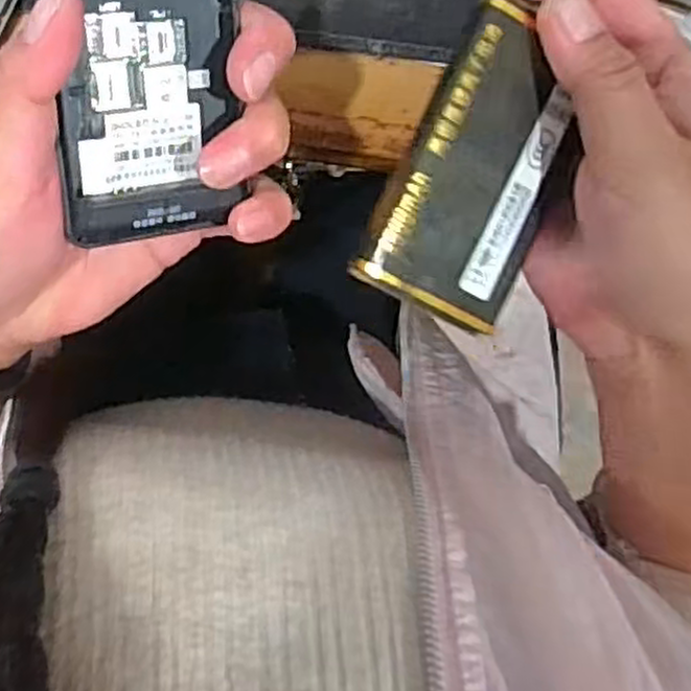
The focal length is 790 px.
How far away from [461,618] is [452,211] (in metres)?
0.116

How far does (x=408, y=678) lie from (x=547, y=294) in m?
0.126

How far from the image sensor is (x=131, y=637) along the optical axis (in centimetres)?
22.4

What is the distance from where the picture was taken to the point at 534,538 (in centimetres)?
27.1

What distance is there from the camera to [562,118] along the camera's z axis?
259mm

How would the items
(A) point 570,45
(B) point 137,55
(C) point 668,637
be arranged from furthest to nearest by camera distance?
(C) point 668,637 > (A) point 570,45 > (B) point 137,55

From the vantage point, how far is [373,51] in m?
0.318

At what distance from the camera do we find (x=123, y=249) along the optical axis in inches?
9.56

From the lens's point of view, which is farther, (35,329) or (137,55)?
(35,329)

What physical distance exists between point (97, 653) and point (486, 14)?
0.213 m

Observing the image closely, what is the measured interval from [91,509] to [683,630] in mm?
170

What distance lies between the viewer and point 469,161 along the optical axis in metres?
0.254

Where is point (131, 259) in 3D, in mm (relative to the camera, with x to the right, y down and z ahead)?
(-69, -27, 246)

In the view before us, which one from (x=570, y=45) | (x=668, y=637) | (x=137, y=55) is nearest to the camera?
(x=137, y=55)

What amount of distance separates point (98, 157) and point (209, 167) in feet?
0.109

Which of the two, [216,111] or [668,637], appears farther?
[668,637]

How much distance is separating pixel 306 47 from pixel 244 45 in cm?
10.6

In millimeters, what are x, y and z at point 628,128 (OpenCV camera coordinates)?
(78, -64, 238)

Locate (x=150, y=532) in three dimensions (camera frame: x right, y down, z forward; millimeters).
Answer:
(-60, 54, 246)

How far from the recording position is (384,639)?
24.6 centimetres

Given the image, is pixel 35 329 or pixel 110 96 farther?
pixel 35 329

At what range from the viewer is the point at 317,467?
0.290 m

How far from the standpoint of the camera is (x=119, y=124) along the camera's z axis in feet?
0.718
